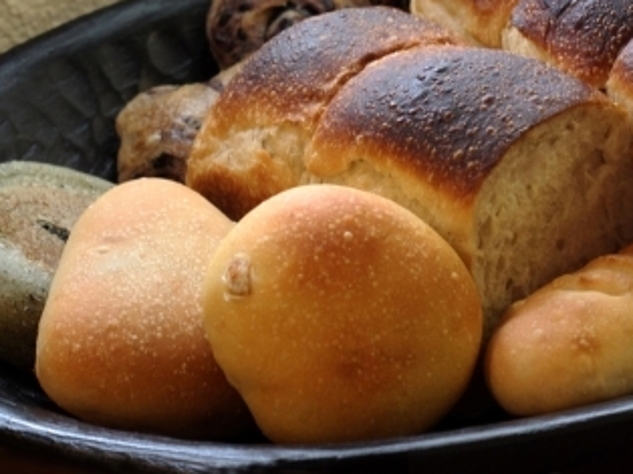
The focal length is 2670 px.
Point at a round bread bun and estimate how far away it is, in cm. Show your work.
Location: (341, 317)
Edge pixels: (212, 259), (470, 376)
Apparent size = √((470 − 212)² + (376 − 259)²) = 283 px
Actual size ≈ 8.9 cm
Distance from the camera = focal length × actual size ÷ apparent size = 2670 × 8.9 ÷ 283 = 84.0 cm
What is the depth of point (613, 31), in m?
0.945
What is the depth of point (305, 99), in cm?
93.5
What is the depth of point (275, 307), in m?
0.837
